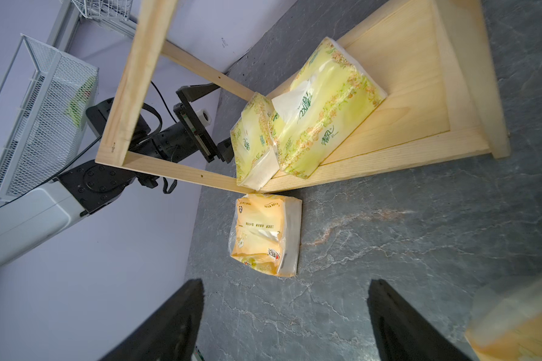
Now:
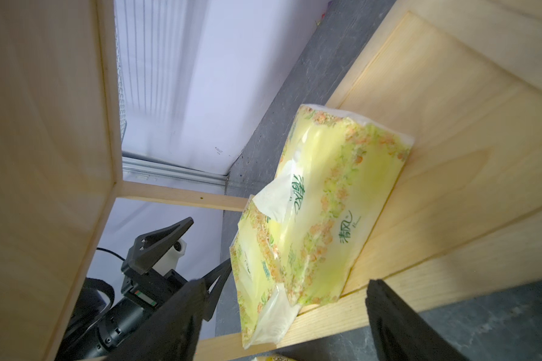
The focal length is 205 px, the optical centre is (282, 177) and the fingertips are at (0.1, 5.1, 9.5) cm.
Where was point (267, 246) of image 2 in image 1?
[267, 126]
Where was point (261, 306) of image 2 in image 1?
[255, 160]
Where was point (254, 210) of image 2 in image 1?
[259, 103]
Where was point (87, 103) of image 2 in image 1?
out of view
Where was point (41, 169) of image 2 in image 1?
out of view
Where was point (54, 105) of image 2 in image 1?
out of view
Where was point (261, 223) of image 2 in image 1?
[263, 111]
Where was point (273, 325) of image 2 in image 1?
[259, 174]
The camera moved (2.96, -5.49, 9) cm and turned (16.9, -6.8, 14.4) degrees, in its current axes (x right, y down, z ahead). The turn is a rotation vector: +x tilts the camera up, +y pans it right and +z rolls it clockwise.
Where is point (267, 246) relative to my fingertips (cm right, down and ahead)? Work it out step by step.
Same point in image 1: (267, 126)
Lens distortion: small, but non-square pixels can throw off triangulation
Depth ≈ 18.8 cm
Right of the camera ≈ -1.4 cm
Down from the camera ≈ 5.9 cm
From the fingertips = (right, down, depth) − fingertips = (-1.4, 5.9, 18.8) − (0.1, 5.1, 9.5) = (-1.5, 0.8, 9.3) cm
Is that point where the fingertips would close? no
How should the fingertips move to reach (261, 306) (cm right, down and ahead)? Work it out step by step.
Same point in image 1: (255, 160)
Lens distortion: small, but non-square pixels can throw off triangulation
Depth ≈ 18.5 cm
Right of the camera ≈ -1.9 cm
Down from the camera ≈ 10.9 cm
From the fingertips = (right, down, depth) − fingertips = (-1.9, 10.9, 18.5) − (0.1, 5.1, 9.5) = (-2.0, 5.8, 9.0) cm
Is that point where the fingertips would close? no
